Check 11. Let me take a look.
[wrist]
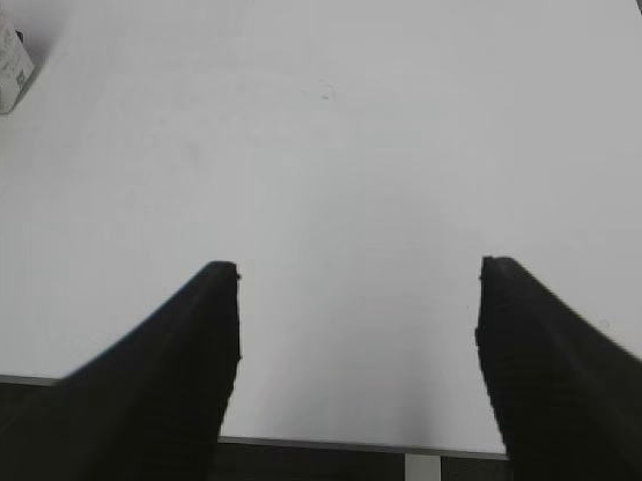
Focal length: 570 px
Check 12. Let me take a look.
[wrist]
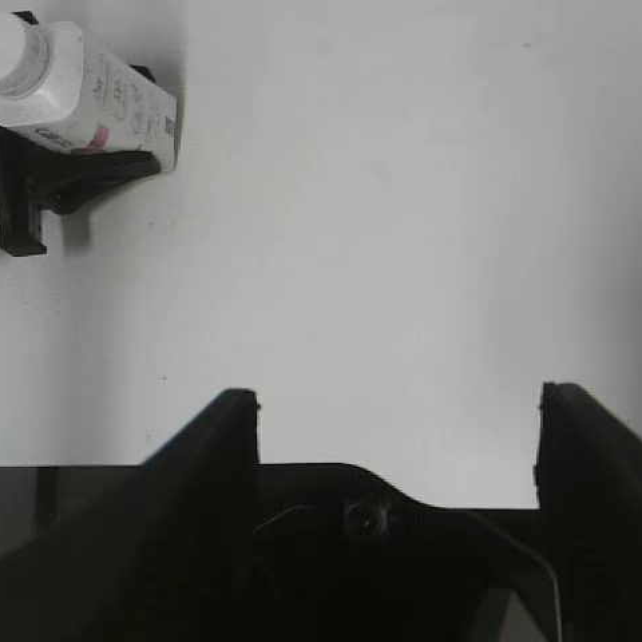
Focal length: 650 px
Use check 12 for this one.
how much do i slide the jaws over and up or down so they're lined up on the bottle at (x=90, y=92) left 16.4cm, up 2.5cm
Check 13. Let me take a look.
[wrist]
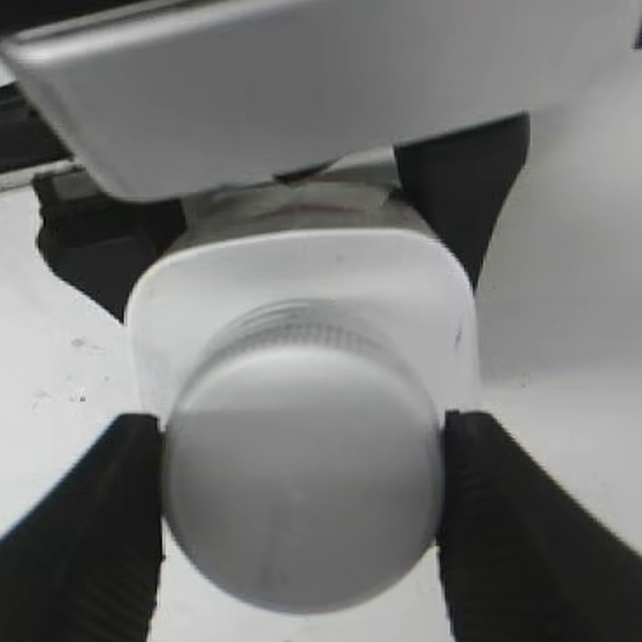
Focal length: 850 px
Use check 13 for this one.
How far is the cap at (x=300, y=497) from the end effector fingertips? around 1.3cm
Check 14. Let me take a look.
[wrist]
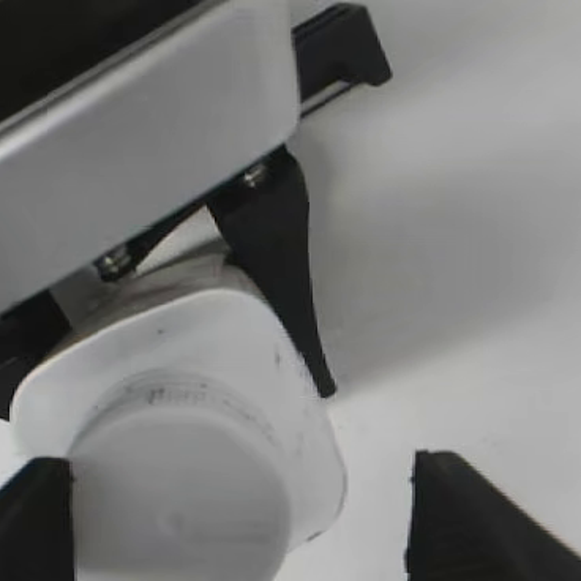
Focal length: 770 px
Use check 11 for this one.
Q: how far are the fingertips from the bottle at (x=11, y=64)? around 40.7cm
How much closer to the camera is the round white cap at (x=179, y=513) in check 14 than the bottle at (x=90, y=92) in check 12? 24.2cm
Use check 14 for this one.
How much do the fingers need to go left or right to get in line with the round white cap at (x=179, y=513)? left 1.0cm
